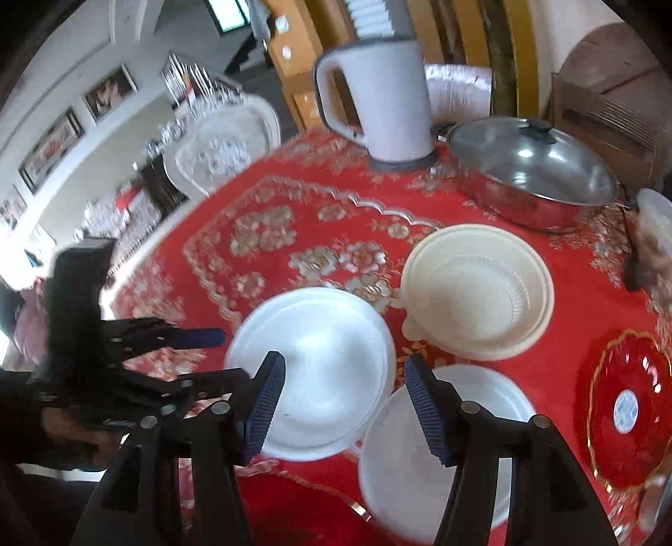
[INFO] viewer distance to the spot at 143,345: 16.9cm
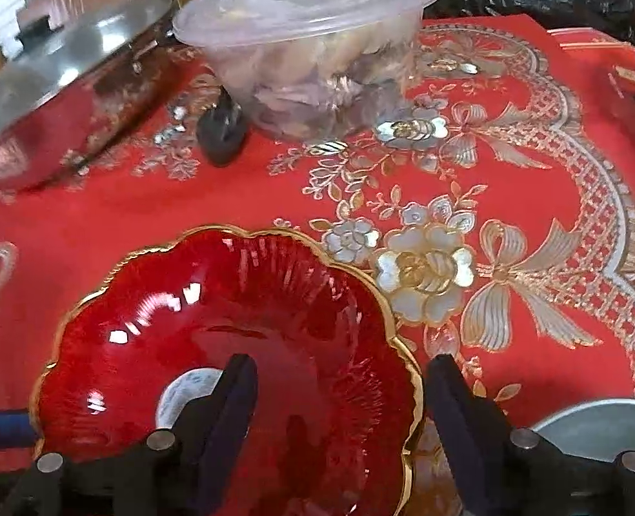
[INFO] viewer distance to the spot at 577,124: 22.3cm
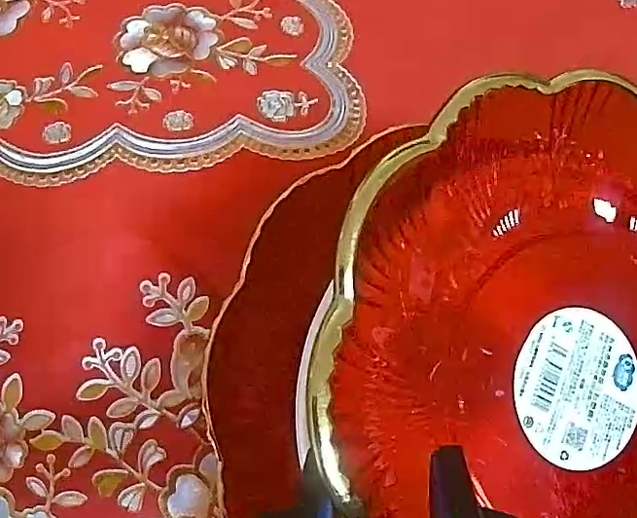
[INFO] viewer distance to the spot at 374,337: 12.7cm
